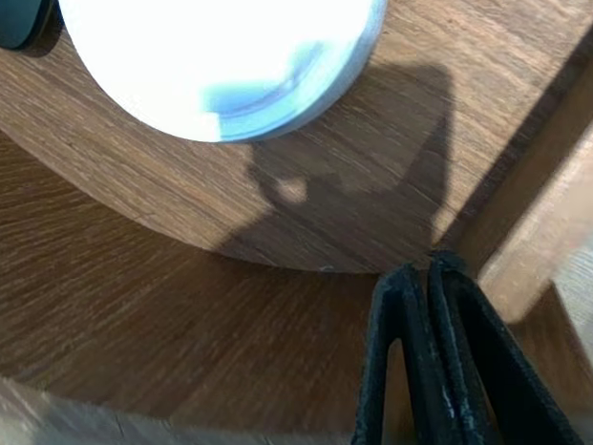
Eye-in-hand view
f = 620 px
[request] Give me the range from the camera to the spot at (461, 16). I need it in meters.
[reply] 0.184
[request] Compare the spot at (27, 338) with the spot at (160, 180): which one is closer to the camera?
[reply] spot at (27, 338)
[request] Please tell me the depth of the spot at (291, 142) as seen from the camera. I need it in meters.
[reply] 0.205
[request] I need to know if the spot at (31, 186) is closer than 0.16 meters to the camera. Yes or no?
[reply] no
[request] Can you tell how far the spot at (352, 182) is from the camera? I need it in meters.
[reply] 0.203
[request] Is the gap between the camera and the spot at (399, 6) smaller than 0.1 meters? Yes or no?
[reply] no
